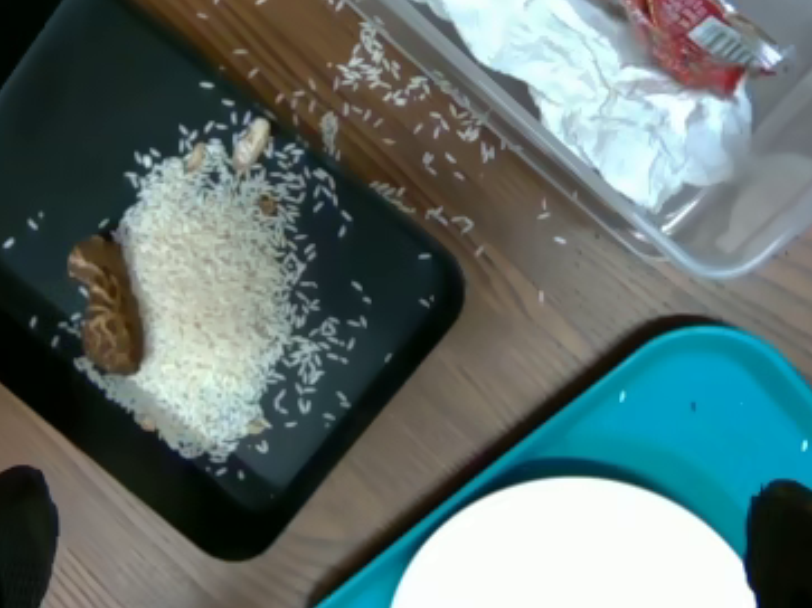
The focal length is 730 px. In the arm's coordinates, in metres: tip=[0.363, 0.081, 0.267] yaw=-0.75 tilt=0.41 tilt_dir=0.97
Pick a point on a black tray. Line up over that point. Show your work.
Black tray: pixel (61, 90)
Where the gripper would land: (441, 297)
Error right in the picture ≈ -0.198 m
Error up in the picture ≈ 0.103 m
Picture right, in the arm's axes = (cos(yaw), sin(yaw)) = (cos(-0.75), sin(-0.75)) = (0.732, -0.682)
Picture up, in the arm's axes = (-sin(yaw), cos(yaw)) = (0.682, 0.732)
Move = error right × picture right + error up × picture up = -0.198 × (0.732, -0.682) + 0.103 × (0.682, 0.732) = (-0.075, 0.210) m
Goal = tip + move = (0.363, 0.081) + (-0.075, 0.210) = (0.288, 0.291) m
Distance to move = √((-0.075)² + 0.210²) = 0.223 m
Lined up before the move (within 0.02 m)? 0.223 ≥ 0.02, so no
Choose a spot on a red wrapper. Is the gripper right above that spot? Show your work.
Red wrapper: pixel (707, 45)
Where the gripper would land: (441, 297)
Error right in the picture ≈ 0.109 m
Error up in the picture ≈ 0.111 m
Picture right, in the arm's axes = (cos(yaw), sin(yaw)) = (cos(-0.75), sin(-0.75)) = (0.732, -0.682)
Picture up, in the arm's axes = (-sin(yaw), cos(yaw)) = (0.682, 0.732)
Move = error right × picture right + error up × picture up = 0.109 × (0.732, -0.682) + 0.111 × (0.682, 0.732) = (0.155, 0.007) m
Goal = tip + move = (0.363, 0.081) + (0.155, 0.007) = (0.518, 0.088) m
Distance to move = √(0.155² + 0.007²) = 0.155 m
Lined up (within 0.02 m)? 0.155 ≥ 0.02, so no
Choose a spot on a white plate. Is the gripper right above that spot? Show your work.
White plate: pixel (578, 566)
Where the gripper would land: (441, 297)
Error right in the picture ≈ 0.070 m
Error up in the picture ≈ -0.134 m
Picture right, in the arm's axes = (cos(yaw), sin(yaw)) = (cos(-0.75), sin(-0.75)) = (0.732, -0.682)
Picture up, in the arm's axes = (-sin(yaw), cos(yaw)) = (0.682, 0.732)
Move = error right × picture right + error up × picture up = 0.070 × (0.732, -0.682) + (-0.134) × (0.682, 0.732) = (-0.040, -0.146) m
Goal = tip + move = (0.363, 0.081) + (-0.040, -0.146) = (0.323, -0.065) m
Distance to move = √((-0.040)² + (-0.146)²) = 0.151 m
Lined up (within 0.02 m)? 0.151 ≥ 0.02, so no
